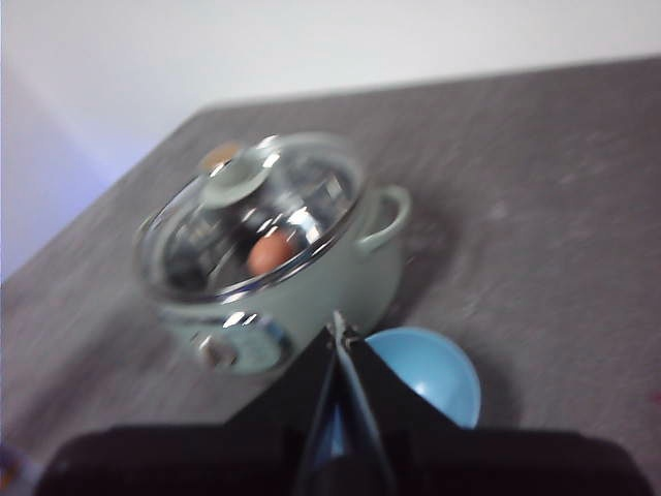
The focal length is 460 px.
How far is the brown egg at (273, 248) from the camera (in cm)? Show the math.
True span ≈ 4.8 cm
Opposite edges: (248, 265), (287, 240)
Apparent span = √((287 − 248)² + (265 − 240)²) = 46 px
Depth = focal length × true span ÷ apparent span = 460 × 4.8 ÷ 46 = 48.0 cm
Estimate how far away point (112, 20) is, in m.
0.990
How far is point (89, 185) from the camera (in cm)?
141.7
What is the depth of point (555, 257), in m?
0.453
